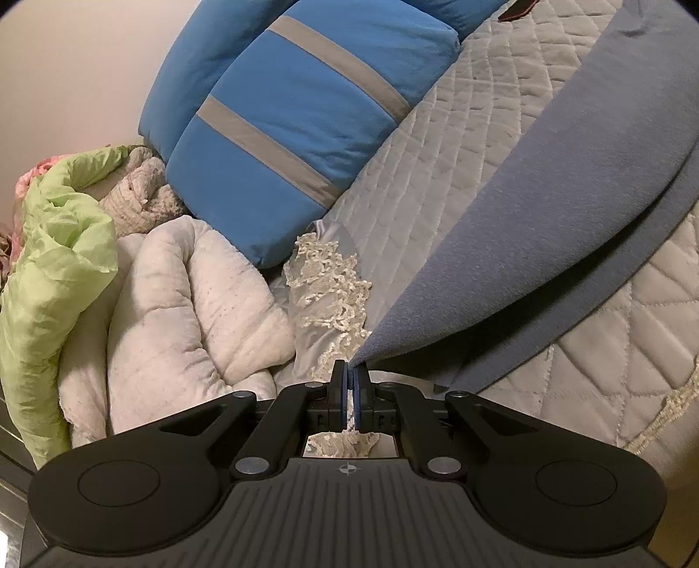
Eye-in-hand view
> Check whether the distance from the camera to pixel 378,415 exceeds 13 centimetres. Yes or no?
no
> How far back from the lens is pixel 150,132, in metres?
0.650 metres
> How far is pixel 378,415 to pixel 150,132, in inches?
34.7 inches
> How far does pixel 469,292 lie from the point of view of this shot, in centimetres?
14.4 centimetres
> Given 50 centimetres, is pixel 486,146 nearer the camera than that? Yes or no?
yes
